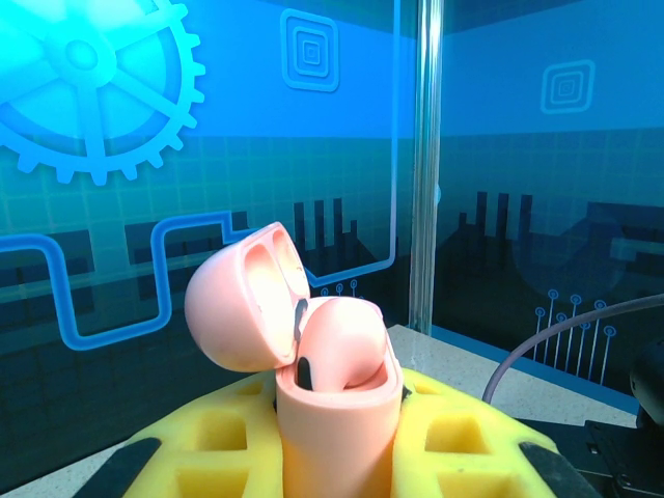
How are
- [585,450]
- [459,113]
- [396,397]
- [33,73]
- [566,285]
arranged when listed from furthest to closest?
[459,113]
[566,285]
[33,73]
[585,450]
[396,397]

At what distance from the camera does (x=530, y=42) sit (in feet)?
2.193

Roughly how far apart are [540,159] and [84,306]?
0.724 meters

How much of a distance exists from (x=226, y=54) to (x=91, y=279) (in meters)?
0.351

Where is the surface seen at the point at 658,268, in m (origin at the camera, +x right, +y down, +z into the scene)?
(0.477, 0.029, 0.584)

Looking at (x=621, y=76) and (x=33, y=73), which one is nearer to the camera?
(x=33, y=73)

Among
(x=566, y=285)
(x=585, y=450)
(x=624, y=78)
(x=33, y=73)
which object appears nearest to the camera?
(x=585, y=450)

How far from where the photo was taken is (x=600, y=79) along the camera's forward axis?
602 mm

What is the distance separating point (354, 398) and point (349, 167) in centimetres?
70.2

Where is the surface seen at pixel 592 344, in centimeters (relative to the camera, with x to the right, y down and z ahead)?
(43.5, 16.1, 66.7)

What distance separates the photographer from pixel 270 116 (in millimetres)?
622

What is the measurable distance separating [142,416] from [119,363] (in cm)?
8.9

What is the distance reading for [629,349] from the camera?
0.628m

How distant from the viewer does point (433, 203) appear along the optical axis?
851 mm

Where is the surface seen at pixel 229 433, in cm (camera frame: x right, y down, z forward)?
(-1.8, 3.2, 7.0)

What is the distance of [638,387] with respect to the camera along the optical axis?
21.4 centimetres

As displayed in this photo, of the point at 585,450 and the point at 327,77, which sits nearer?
the point at 585,450

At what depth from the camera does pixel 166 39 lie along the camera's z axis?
50.9 cm

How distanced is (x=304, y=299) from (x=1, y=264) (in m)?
0.497

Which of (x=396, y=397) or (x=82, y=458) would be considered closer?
(x=396, y=397)

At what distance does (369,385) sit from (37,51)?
0.537 metres

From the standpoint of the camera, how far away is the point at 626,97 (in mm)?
582

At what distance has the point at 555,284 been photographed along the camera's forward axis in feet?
2.291
